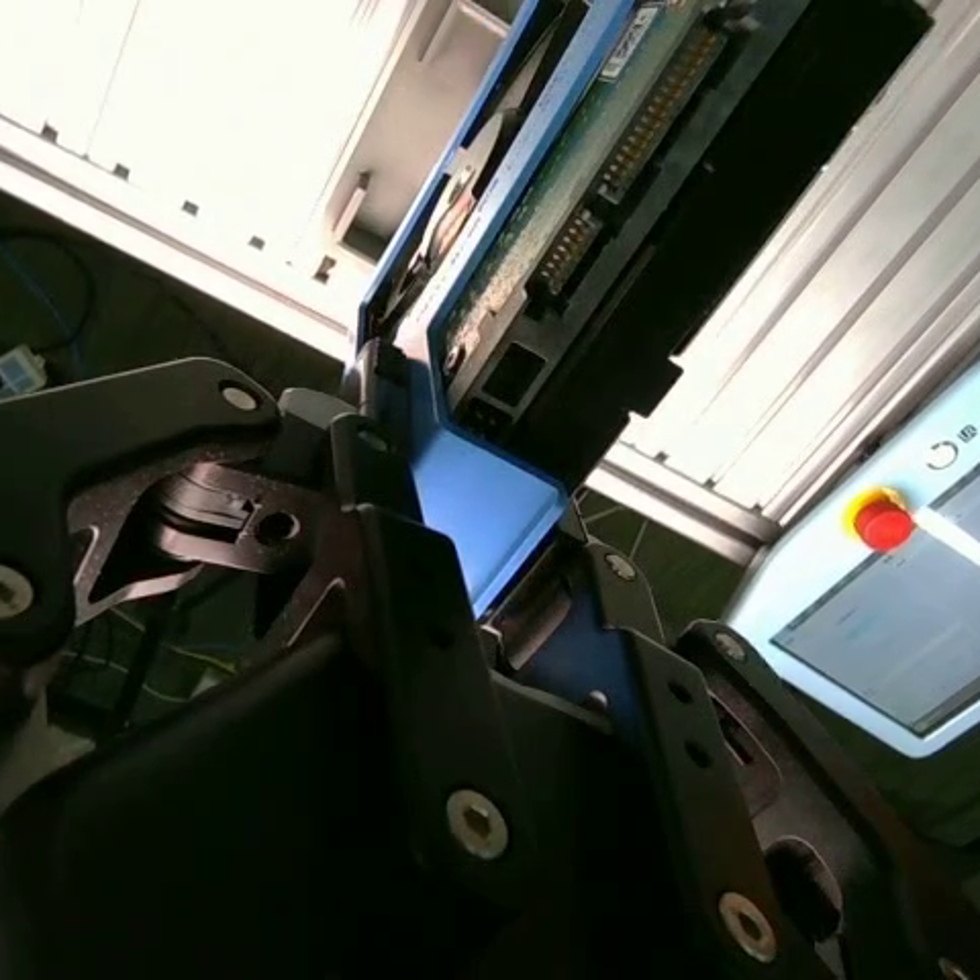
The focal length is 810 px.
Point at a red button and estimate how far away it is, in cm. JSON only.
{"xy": [883, 521], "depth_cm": 46.7}
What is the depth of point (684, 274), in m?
0.115
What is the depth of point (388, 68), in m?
0.398
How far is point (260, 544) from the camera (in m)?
0.112
